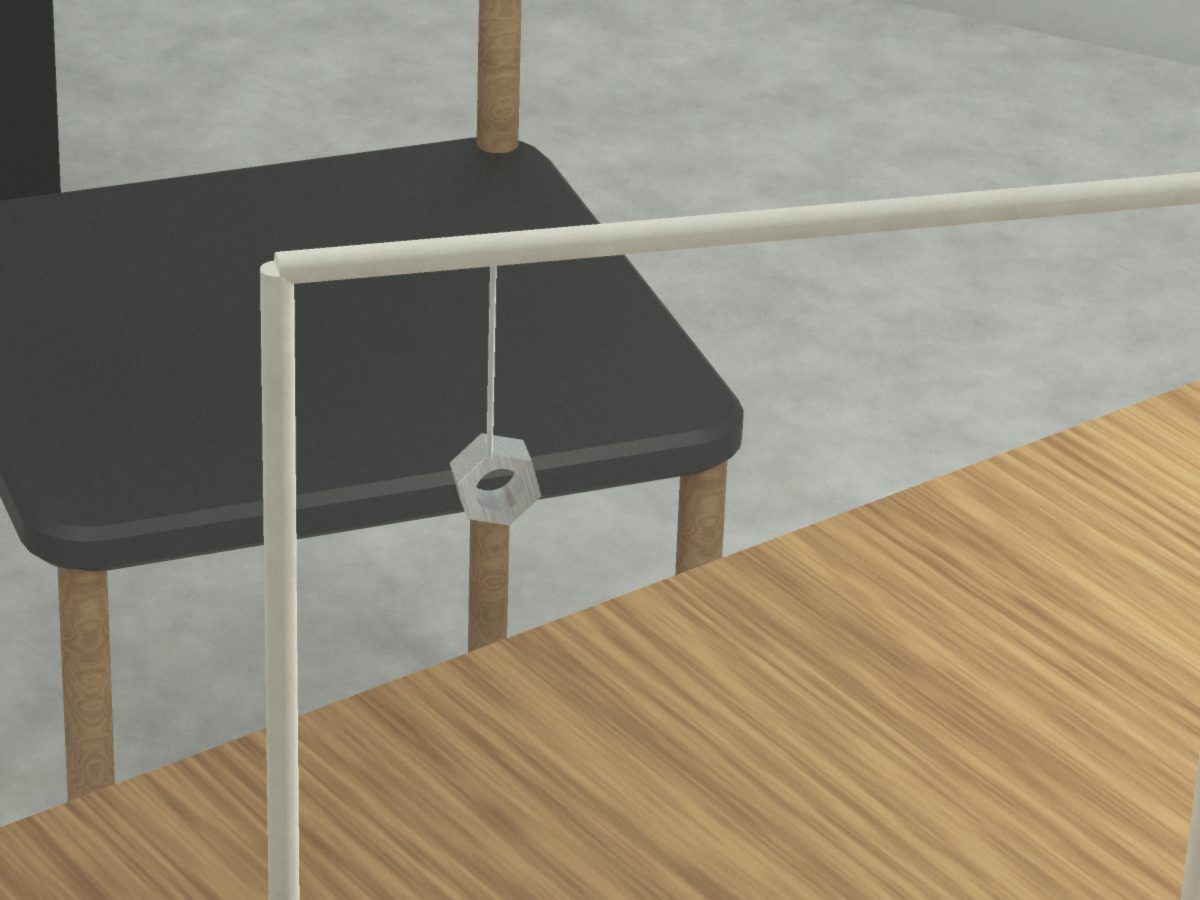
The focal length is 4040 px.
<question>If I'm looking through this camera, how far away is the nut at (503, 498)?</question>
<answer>135 cm</answer>
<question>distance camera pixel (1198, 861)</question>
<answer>149 cm</answer>
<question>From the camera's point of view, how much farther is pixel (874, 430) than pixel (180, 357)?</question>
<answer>87 cm</answer>
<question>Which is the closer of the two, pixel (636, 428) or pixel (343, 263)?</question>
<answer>pixel (343, 263)</answer>
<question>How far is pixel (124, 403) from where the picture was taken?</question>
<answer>239 cm</answer>
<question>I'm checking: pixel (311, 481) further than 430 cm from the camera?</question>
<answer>no</answer>
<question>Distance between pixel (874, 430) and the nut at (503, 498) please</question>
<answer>198 cm</answer>
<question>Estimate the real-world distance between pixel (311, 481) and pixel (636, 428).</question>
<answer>20 cm</answer>
